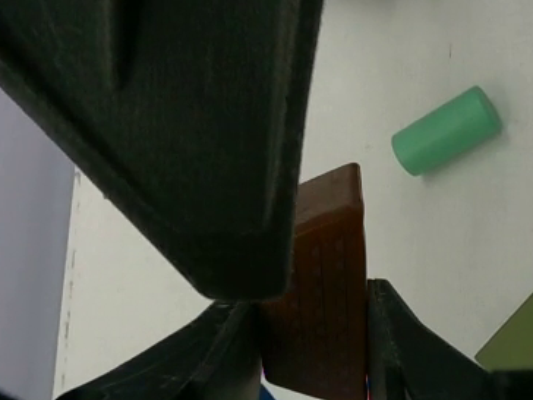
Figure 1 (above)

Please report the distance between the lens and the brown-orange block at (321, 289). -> 13.0 cm
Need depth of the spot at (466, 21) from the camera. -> 35.7 cm
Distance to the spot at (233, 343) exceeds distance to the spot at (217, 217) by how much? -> 3.0 cm
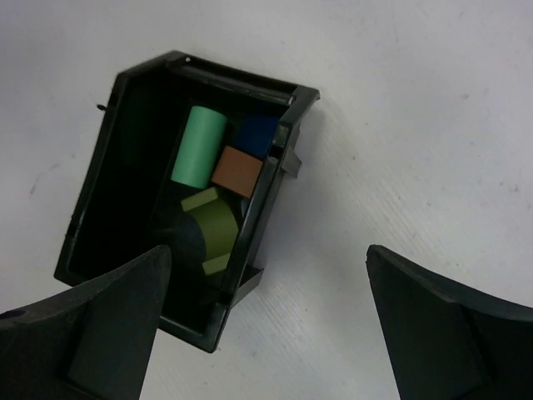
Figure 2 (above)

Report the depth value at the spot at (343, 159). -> 25.2 cm
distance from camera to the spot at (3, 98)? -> 32.8 cm
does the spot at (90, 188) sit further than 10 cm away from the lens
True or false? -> true
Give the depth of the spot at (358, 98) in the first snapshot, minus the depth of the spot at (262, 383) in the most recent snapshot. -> 14.6 cm
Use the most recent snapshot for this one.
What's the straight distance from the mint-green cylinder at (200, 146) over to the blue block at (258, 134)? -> 4.6 cm
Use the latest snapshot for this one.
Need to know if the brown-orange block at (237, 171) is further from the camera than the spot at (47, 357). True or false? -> true
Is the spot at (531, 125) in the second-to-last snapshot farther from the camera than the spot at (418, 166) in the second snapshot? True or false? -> true
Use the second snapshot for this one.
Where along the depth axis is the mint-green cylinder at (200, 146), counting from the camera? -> 25.0 cm
